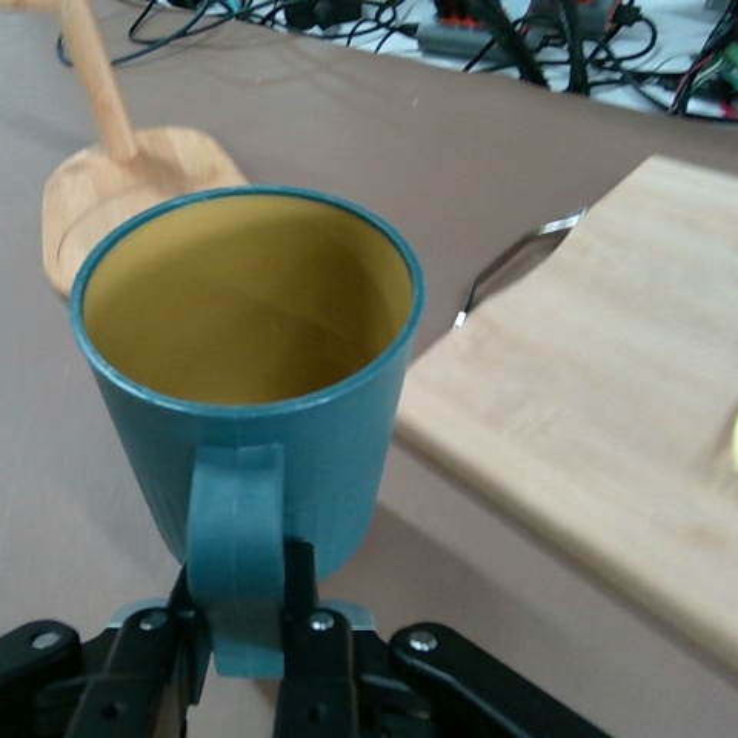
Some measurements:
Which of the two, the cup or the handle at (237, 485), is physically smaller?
The handle
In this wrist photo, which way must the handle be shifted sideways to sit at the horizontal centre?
Right
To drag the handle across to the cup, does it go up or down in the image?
Up
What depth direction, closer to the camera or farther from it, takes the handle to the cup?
Farther
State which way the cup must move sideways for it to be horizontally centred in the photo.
Right
